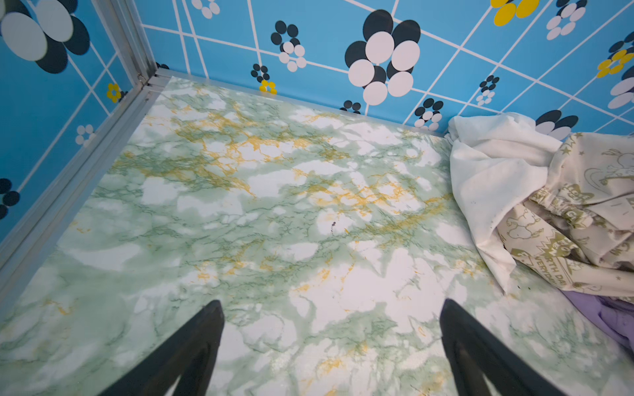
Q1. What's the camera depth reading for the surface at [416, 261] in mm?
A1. 348mm

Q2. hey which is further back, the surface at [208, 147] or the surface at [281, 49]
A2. The surface at [281, 49]

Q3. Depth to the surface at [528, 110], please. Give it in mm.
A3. 544mm

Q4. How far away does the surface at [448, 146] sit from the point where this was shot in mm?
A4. 533mm

